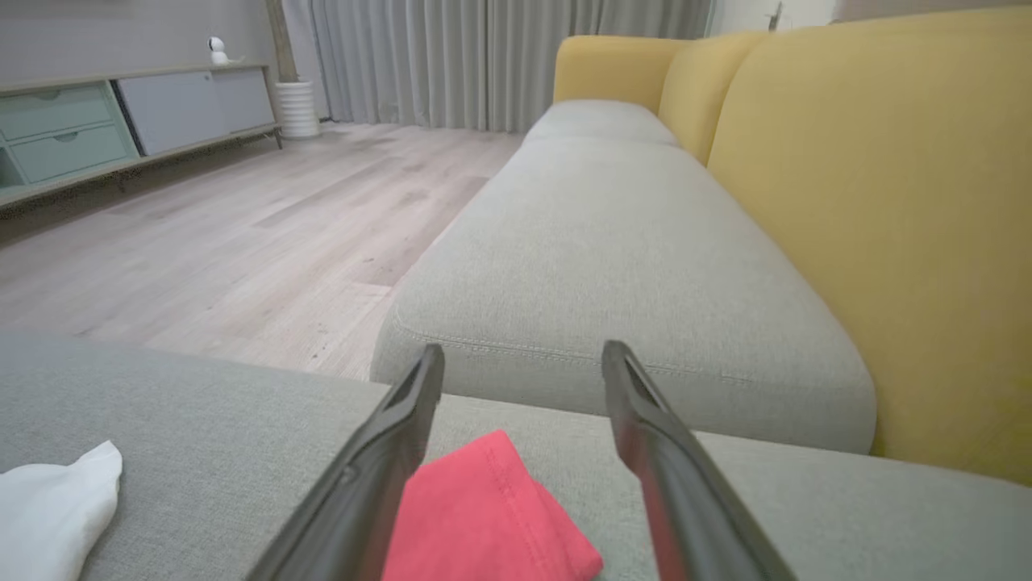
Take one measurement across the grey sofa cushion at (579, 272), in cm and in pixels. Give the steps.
True span ≈ 51.4 cm
Edge pixels: (428, 250), (828, 309)
Span in pixels = sqrt((828 - 428)^2 + (309 - 250)^2) = 404 px
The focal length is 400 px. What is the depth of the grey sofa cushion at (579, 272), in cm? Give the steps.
Depth = focal length * true span / span in pixels = 400 * 51.4 / 404 = 50.9 cm
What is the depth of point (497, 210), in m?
0.664
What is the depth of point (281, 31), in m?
2.554
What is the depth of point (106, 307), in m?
1.024
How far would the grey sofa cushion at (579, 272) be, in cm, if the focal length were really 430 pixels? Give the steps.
Depth = focal length * true span / span in pixels = 430 * 51.4 / 404 = 54.7 cm
